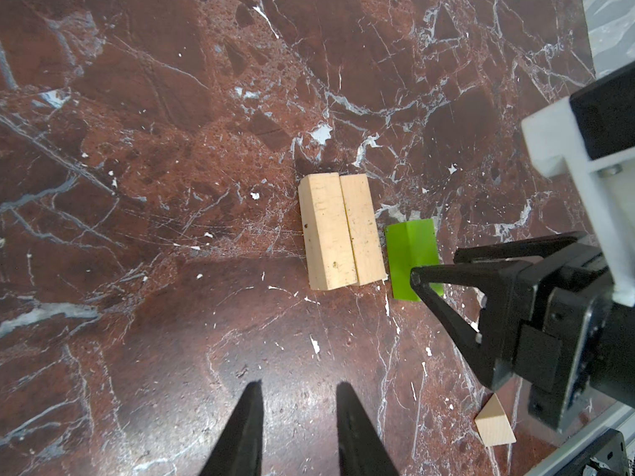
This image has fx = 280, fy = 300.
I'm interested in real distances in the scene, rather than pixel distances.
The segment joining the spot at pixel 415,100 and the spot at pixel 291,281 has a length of 21.7 cm.
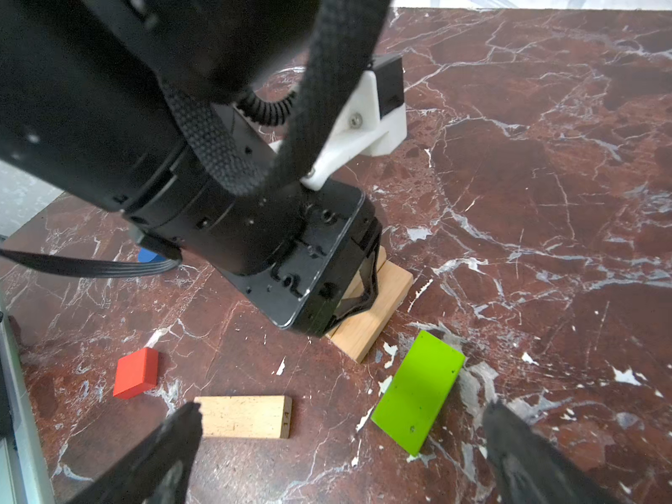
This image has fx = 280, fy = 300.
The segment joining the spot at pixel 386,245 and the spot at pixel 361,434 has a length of 14.1 cm.
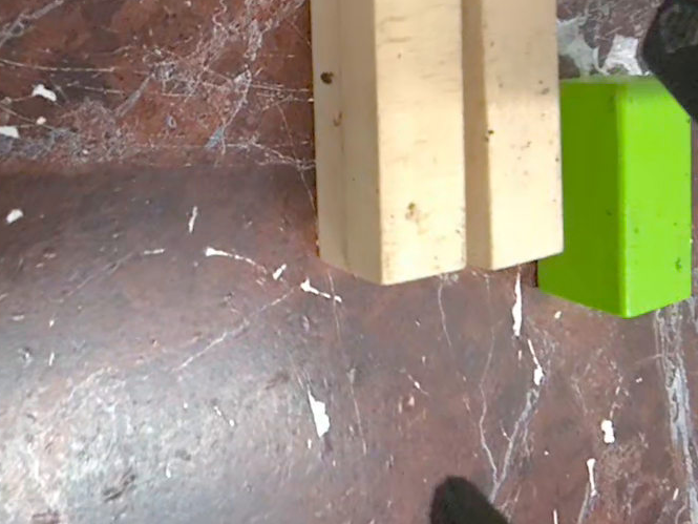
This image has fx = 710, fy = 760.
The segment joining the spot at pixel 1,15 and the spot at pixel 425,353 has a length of 14.6 cm.
